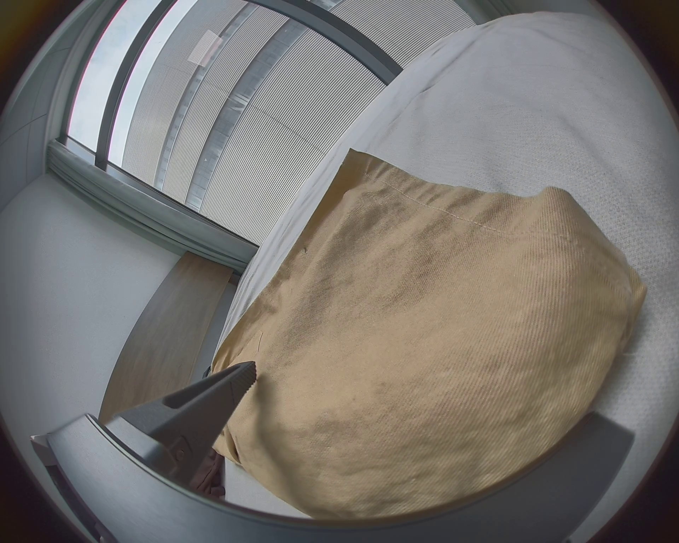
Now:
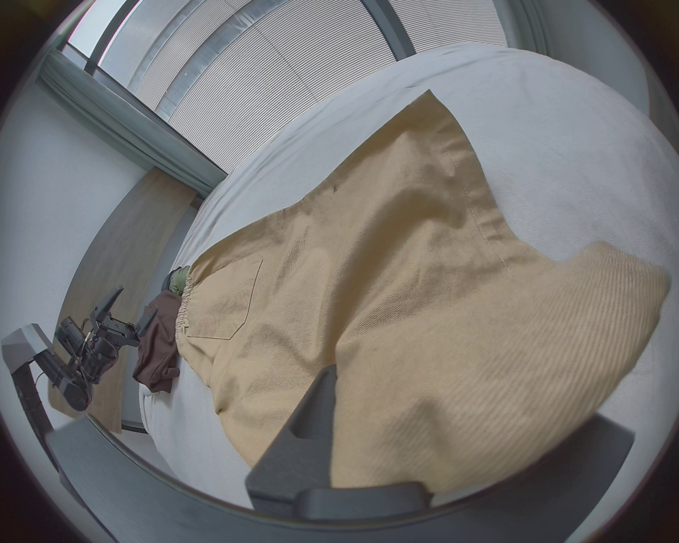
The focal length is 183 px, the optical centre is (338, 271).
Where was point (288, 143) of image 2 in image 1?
[306, 206]
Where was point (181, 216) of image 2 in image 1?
[220, 297]
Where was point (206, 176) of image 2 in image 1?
[239, 253]
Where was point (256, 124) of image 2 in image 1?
[275, 193]
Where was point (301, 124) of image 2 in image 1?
[316, 181]
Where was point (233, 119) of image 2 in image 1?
[252, 193]
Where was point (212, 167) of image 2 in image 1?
[243, 244]
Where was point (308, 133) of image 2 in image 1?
[324, 187]
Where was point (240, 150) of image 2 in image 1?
[266, 222]
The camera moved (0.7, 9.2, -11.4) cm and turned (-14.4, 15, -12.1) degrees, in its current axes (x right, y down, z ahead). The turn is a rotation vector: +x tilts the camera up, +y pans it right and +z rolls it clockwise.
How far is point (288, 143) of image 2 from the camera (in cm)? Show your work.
Same point in image 1: (306, 206)
Lens distortion: too large to triangulate
Estimated depth ≈ 51.7 cm
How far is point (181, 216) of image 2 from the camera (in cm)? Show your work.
Same point in image 1: (220, 297)
Lens distortion: too large to triangulate
Estimated depth ≈ 93.1 cm
